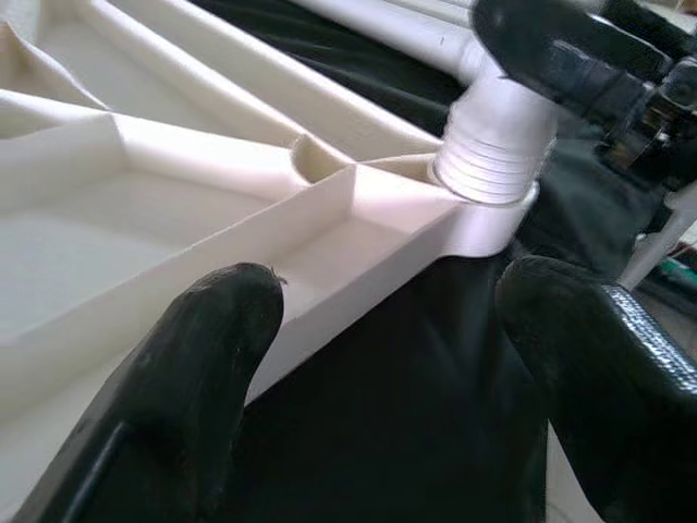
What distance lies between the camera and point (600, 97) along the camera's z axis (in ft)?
0.503

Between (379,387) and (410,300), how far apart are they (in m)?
0.054

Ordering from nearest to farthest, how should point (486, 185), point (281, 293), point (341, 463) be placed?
point (281, 293) < point (341, 463) < point (486, 185)

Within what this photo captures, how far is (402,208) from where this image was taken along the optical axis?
0.244 m

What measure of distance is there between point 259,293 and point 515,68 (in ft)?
0.451

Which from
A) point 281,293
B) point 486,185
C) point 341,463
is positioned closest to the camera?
point 281,293

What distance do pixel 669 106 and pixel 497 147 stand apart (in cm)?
7.9

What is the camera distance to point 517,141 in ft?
0.690

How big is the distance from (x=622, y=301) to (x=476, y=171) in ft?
0.542

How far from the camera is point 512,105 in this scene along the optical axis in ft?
0.651

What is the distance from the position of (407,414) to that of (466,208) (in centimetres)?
11.3

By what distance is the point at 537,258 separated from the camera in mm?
93

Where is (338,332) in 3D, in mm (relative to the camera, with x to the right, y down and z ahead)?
(-7, 35, 207)

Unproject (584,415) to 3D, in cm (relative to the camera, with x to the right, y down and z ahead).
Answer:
(3.7, 2.5, 7.0)

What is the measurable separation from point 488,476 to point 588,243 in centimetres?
18.1

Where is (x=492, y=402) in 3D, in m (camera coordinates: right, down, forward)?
(0.064, 0.066, 0.202)

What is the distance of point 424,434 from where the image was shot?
0.178 m

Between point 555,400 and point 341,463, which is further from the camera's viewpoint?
point 341,463

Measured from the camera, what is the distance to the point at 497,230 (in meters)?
0.246

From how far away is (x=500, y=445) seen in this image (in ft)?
0.637

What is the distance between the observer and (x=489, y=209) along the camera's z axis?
0.236 meters

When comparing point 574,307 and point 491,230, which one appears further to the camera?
point 491,230

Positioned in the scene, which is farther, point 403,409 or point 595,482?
point 403,409
